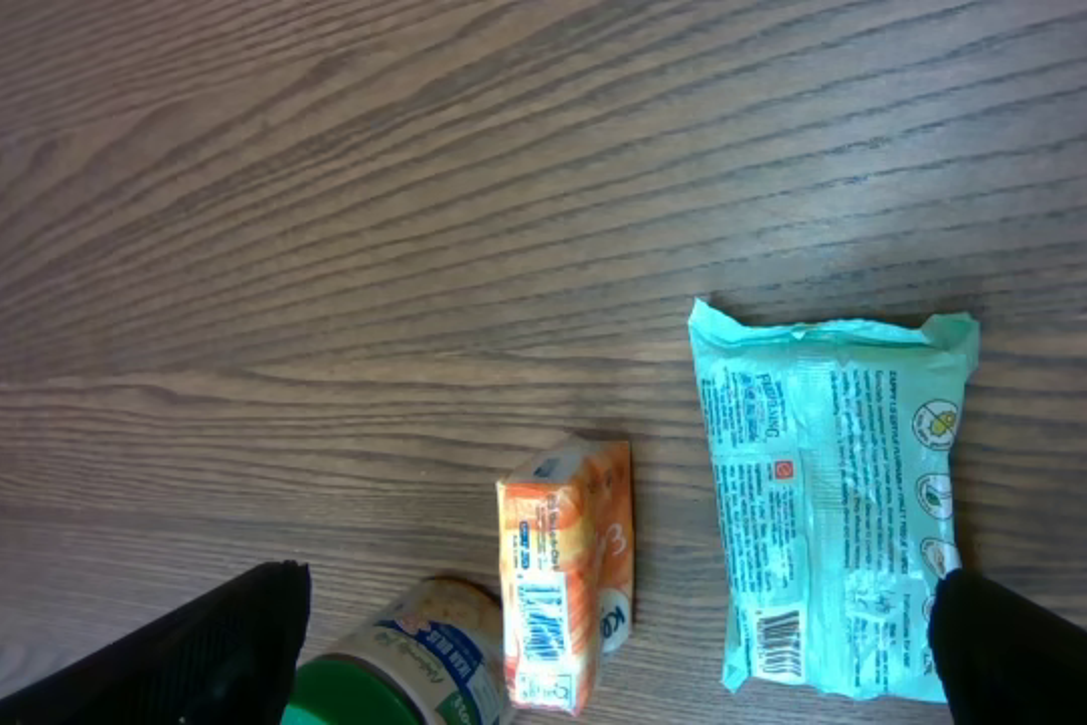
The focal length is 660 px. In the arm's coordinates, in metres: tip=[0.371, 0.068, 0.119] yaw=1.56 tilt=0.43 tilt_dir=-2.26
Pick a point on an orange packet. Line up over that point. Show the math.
Orange packet: at (568, 492)
Spot straight below the gripper: (742, 426)
Offset right in the image ≈ -0.045 m
Offset up in the image ≈ -0.017 m
Image right, in the arm's axes = (cos(yaw), sin(yaw)) = (cos(1.56), sin(1.56)) = (0.011, 1.000)
Image up, in the arm's axes = (-sin(yaw), cos(yaw)) = (-1.000, 0.011)
Move = offset right * image right + offset up * image up = -0.045 * (0.011, 1.000) + (-0.017) * (-1.000, 0.011) = (0.017, -0.045) m
New position = tip + move = (0.371, 0.068) + (0.017, -0.045) = (0.388, 0.023) m
Distance to move = sqrt(0.017^2 + (-0.045)^2) = 0.048 m
Already lined up (within 0.02 m)? 0.048 >= 0.02, so no
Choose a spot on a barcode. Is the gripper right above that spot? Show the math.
Barcode: at (778, 627)
Spot straight below the gripper: (742, 426)
Offset right in the image ≈ 0.013 m
Offset up in the image ≈ -0.062 m
Image right, in the arm's axes = (cos(yaw), sin(yaw)) = (cos(1.56), sin(1.56)) = (0.011, 1.000)
Image up, in the arm's axes = (-sin(yaw), cos(yaw)) = (-1.000, 0.011)
Move = offset right * image right + offset up * image up = 0.013 * (0.011, 1.000) + (-0.062) * (-1.000, 0.011) = (0.062, 0.012) m
New position = tip + move = (0.371, 0.068) + (0.062, 0.012) = (0.433, 0.080) m
Distance to move = sqrt(0.062^2 + 0.012^2) = 0.063 m
Lined up (within 0.02 m)? 0.063 >= 0.02, so no
